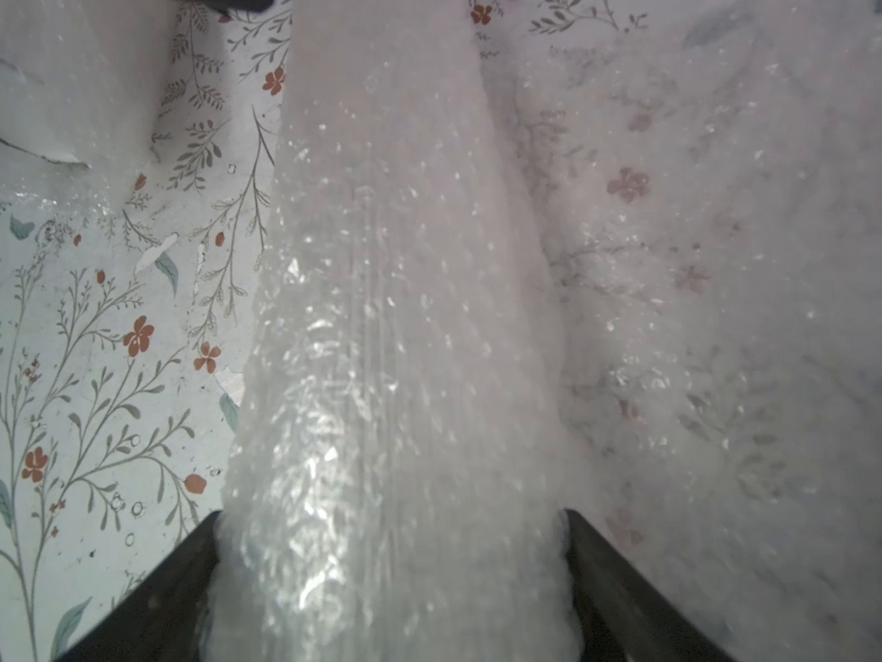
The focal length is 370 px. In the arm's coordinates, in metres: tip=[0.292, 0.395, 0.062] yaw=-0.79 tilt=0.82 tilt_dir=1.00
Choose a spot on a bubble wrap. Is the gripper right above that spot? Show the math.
Bubble wrap: at (18, 92)
Spot straight below the gripper: (426, 510)
Gap right in the picture: about -0.192 m
Gap up in the picture: about 0.176 m
Picture right, in the arm's axes = (cos(yaw), sin(yaw)) = (cos(-0.79), sin(-0.79)) = (0.704, -0.710)
Picture up, in the arm's axes = (-sin(yaw), cos(yaw)) = (0.710, 0.704)
Move = gap right * picture right + gap up * picture up = -0.192 * (0.704, -0.710) + 0.176 * (0.710, 0.704) = (-0.010, 0.260) m
Target = tip + move = (0.292, 0.395) + (-0.010, 0.260) = (0.282, 0.655) m
Length of the move = sqrt((-0.010)^2 + 0.260^2) = 0.260 m
Lined up (within 0.02 m)? 0.260 >= 0.02, so no
